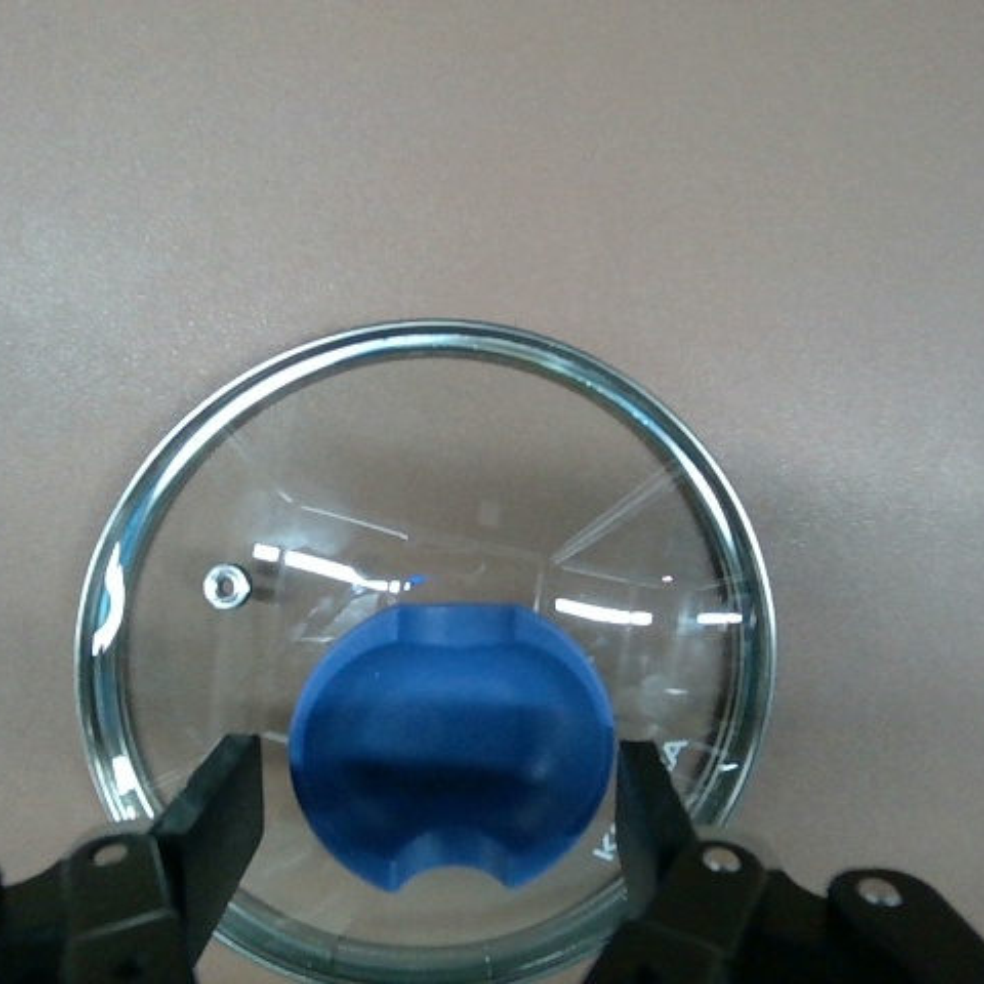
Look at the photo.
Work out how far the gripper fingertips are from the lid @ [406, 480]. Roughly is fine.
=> 8cm.
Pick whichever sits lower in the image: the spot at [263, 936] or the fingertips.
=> The spot at [263, 936].
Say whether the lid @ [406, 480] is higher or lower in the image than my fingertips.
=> Higher.
